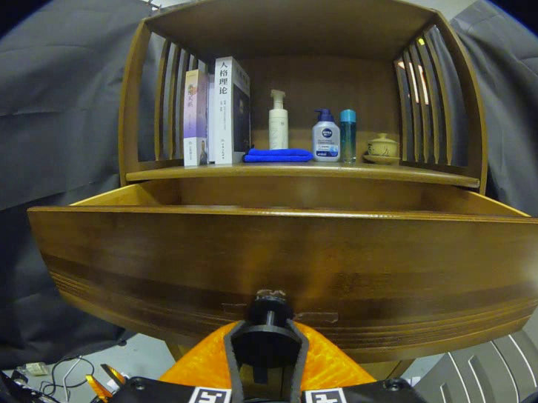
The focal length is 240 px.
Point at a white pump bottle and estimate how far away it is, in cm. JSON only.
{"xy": [278, 119], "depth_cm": 49.1}
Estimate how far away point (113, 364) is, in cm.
71.1
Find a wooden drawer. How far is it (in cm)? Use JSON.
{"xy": [304, 263], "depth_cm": 14.5}
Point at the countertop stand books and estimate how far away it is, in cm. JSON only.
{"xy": [218, 111], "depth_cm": 41.1}
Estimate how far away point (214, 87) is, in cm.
41.1
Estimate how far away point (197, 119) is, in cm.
41.7
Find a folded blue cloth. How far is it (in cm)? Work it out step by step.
Pixel: (278, 154)
Opposite edges: (244, 155), (313, 155)
Span in pixels = 313 - 244 = 69 px
Physical span ~ 13.8 cm
Distance from the camera = focal length * physical span / span in pixels = 240 * 13.8 / 69 = 48.0 cm
